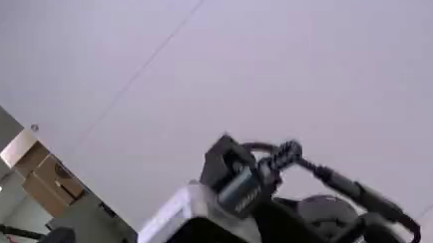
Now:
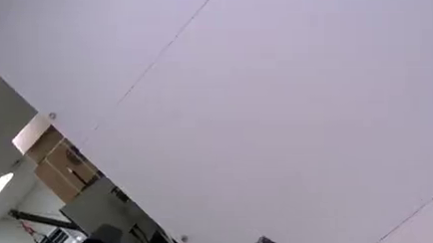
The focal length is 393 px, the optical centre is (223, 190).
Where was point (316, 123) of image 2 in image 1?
[307, 135]
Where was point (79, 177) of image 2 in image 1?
[68, 192]
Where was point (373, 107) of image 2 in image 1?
[364, 117]
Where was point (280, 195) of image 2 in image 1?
hidden
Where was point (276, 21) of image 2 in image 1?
[265, 31]
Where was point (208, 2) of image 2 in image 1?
[194, 11]
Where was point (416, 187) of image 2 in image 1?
[409, 200]
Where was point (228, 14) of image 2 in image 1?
[216, 24]
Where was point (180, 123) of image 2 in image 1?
[166, 135]
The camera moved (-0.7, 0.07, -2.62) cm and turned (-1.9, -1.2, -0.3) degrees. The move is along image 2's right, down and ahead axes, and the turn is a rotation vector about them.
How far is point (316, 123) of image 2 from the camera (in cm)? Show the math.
Match in image 1: (307, 135)
Lens distortion: small
With the camera's turn undone = (307, 135) rotated by (1.9, 1.2, 0.3) degrees = (316, 122)
Parallax in y = 122 - 123 = -1 px, too small to triangulate
Estimated depth: about 78.2 cm
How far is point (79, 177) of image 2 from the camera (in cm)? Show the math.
Match in image 1: (68, 192)
Lens distortion: small
With the camera's turn undone = (68, 192) rotated by (1.9, 1.2, 0.3) degrees = (77, 178)
Parallax in x = 77 - 79 = -2 px, too small to triangulate
Estimated depth: about 285.4 cm
